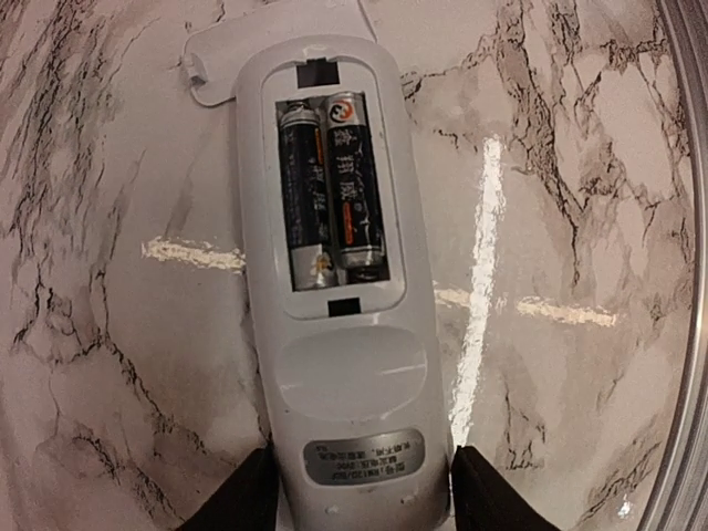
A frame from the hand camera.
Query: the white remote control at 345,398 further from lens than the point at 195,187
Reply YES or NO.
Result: NO.
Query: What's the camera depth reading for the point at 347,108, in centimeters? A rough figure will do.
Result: 8 centimeters.
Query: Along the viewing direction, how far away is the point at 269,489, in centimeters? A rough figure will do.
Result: 8 centimeters.
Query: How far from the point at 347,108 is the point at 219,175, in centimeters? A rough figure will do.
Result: 4 centimeters.
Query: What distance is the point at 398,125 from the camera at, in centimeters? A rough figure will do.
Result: 8 centimeters.
